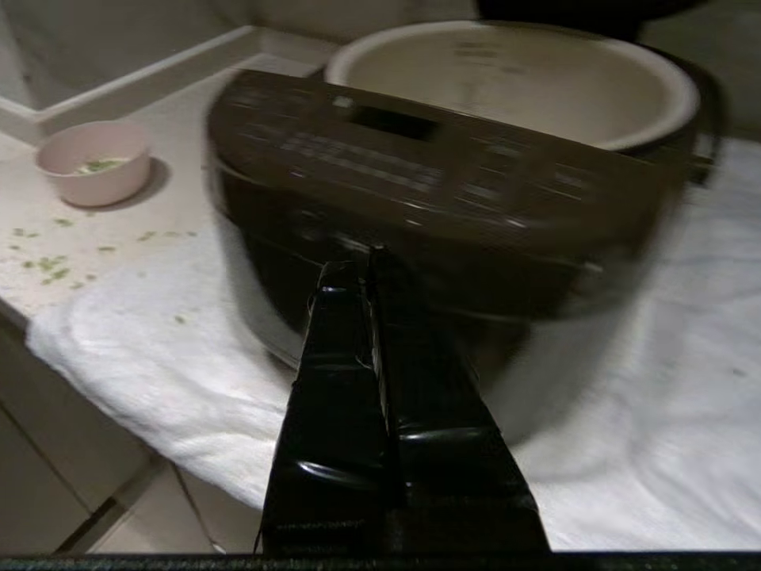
<question>The bowl near (93, 159): how wide? A rough figure will do. Tell me briefly.</question>
<answer>Probably around 123 mm.</answer>
<question>Distance of the bowl near (93, 159) from the lens? A rough figure will do. Answer in a sentence.</question>
<answer>I'd say 600 mm.</answer>
<question>Which is nearer to us in this shot, the rice cooker or the cloth? Tell me briefly.</question>
<answer>The rice cooker, by the look of it.</answer>
